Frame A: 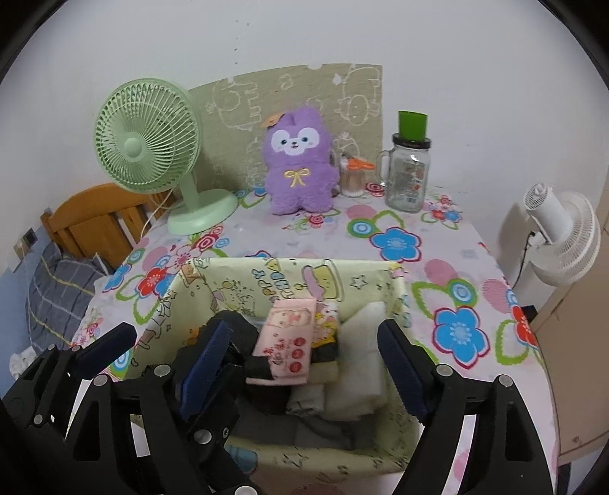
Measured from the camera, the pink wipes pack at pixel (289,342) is 16 centimetres away.
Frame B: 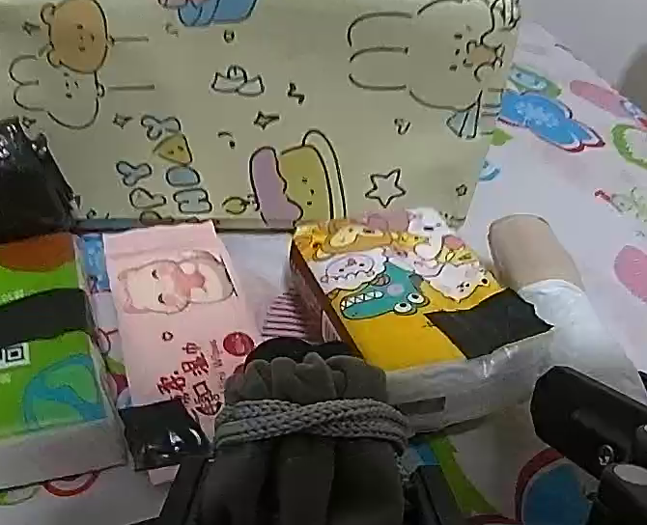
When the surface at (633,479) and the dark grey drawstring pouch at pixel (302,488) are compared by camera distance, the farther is the dark grey drawstring pouch at pixel (302,488).
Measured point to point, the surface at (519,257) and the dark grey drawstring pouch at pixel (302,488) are 10 centimetres apart.
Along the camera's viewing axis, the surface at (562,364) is 14 centimetres out.
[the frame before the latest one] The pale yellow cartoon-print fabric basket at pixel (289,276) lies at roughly 20 centimetres from the camera.
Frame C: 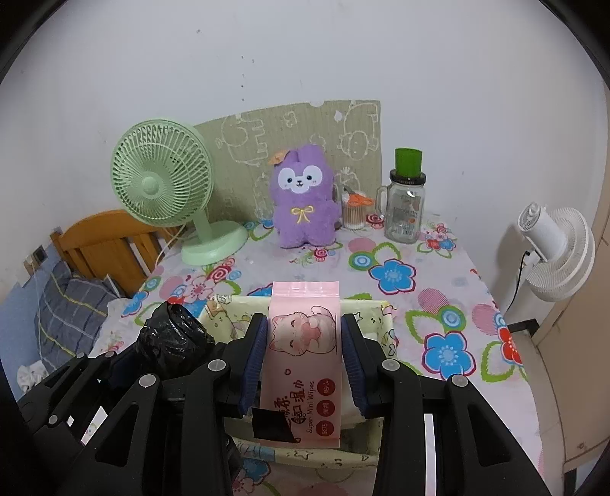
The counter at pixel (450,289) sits 34 centimetres from the camera.
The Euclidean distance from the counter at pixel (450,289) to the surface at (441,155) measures 34 centimetres.
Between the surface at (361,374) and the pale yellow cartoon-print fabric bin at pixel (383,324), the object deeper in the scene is the pale yellow cartoon-print fabric bin at pixel (383,324).
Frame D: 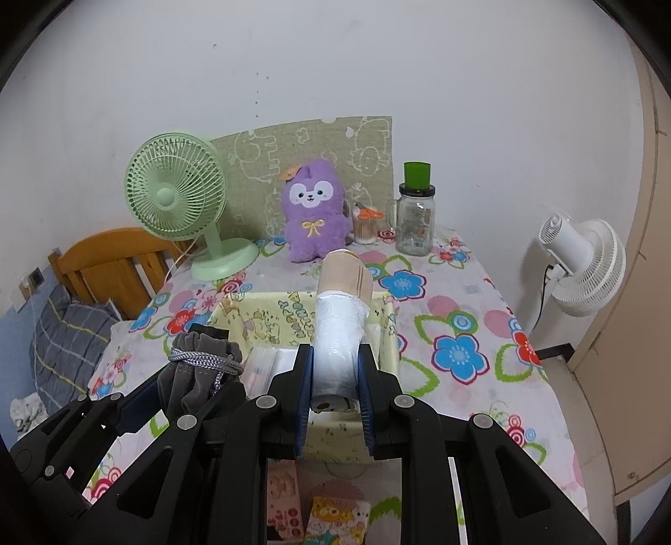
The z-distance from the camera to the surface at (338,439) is 17 centimetres.
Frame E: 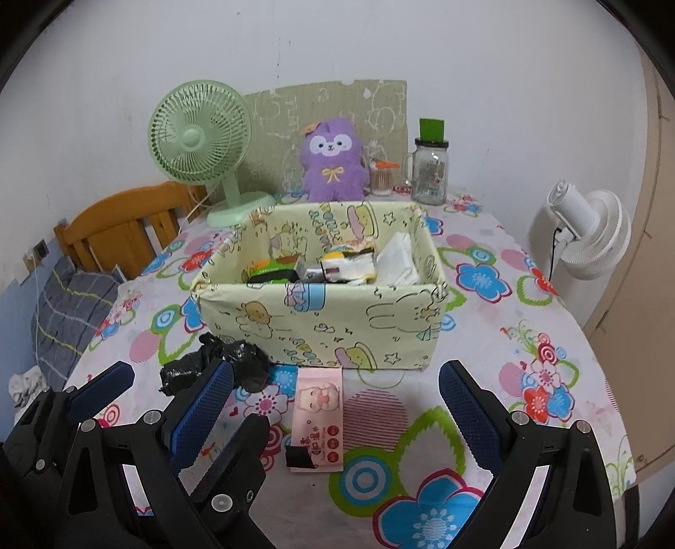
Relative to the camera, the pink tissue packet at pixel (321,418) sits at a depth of 19 centimetres.
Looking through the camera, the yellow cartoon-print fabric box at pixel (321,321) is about 19 centimetres away.
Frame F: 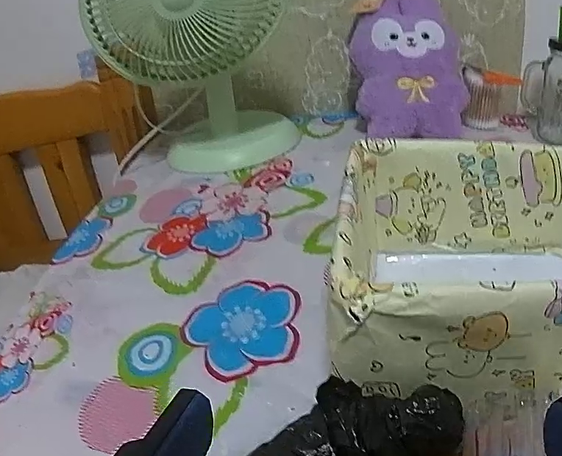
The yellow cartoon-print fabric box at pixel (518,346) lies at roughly 17 centimetres from the camera.
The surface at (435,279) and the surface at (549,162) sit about 12 centimetres from each other.
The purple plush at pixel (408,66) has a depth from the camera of 51 centimetres.
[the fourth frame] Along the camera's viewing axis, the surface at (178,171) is 35 centimetres out.
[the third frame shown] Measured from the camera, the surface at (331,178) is 47 centimetres away.
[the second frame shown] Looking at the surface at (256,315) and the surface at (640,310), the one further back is the surface at (640,310).
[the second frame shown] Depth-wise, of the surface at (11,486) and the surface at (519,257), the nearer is the surface at (11,486).
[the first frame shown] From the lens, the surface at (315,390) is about 15 centimetres away.
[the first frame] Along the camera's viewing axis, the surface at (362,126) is 44 centimetres out.
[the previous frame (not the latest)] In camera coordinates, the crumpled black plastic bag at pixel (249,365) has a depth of 19 centimetres.
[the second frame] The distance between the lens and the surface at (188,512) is 9 centimetres.
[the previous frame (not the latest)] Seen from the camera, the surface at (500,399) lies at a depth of 18 centimetres.
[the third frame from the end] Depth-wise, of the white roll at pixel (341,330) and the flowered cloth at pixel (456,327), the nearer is the white roll.
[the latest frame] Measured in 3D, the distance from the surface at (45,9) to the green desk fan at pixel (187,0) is 40 centimetres.
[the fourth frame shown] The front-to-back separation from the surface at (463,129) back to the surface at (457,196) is 10 centimetres.
